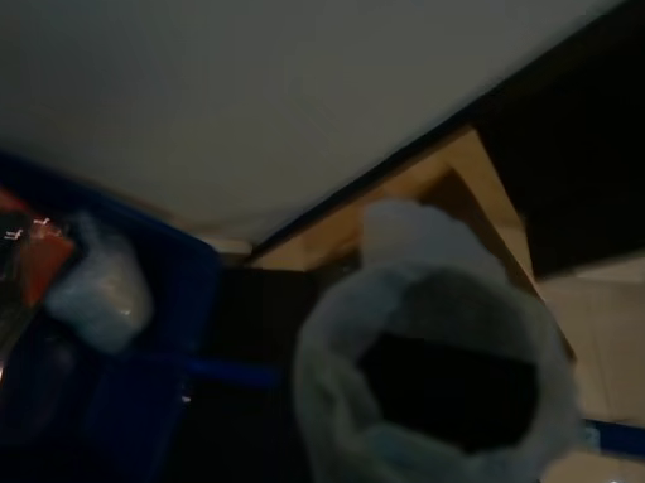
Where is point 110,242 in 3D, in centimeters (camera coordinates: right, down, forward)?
(-24.3, 0.1, 60.4)

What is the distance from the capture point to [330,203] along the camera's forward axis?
0.597 meters

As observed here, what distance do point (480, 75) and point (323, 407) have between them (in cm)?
29.9

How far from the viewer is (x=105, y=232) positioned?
1.977 ft

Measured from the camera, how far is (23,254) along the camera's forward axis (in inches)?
21.57

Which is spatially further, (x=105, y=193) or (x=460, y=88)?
(x=105, y=193)

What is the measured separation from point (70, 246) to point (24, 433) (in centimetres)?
24.7

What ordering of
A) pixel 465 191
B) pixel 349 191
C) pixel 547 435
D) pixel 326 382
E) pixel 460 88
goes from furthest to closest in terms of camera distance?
1. pixel 465 191
2. pixel 349 191
3. pixel 460 88
4. pixel 326 382
5. pixel 547 435

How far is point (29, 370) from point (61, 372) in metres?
0.036

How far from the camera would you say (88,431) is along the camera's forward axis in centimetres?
67.4

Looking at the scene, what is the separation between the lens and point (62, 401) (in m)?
0.669

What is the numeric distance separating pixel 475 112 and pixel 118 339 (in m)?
0.505

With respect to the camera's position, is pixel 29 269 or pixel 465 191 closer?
pixel 29 269

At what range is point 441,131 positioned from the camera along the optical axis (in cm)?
41.8

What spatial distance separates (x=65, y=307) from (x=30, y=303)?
36 mm

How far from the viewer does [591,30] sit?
290 millimetres

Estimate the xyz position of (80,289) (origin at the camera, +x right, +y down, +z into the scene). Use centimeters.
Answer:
(-26.4, 5.2, 57.6)

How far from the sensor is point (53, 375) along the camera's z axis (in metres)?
0.665

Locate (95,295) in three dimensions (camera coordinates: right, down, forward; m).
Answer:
(-0.251, 0.060, 0.583)

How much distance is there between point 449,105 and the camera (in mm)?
384

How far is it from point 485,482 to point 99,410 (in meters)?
0.702

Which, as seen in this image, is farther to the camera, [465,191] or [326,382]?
[465,191]

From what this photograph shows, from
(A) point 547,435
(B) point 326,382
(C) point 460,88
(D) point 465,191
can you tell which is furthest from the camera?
(D) point 465,191
